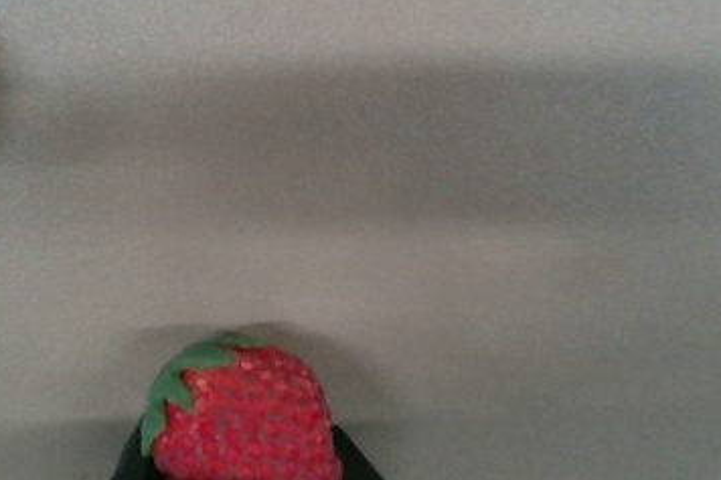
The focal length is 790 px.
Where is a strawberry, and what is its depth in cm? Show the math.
Position in the image: (244, 442)
Edges: (140, 434), (333, 434)
Size in the image = 333 - 140 = 193 px
True size ≈ 3.4 cm
Distance from the camera = focal length * true size / size in the image = 790 * 3.4 / 193 = 13.9 cm
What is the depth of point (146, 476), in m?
0.134
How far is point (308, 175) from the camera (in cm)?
14.5
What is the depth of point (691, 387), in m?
0.159
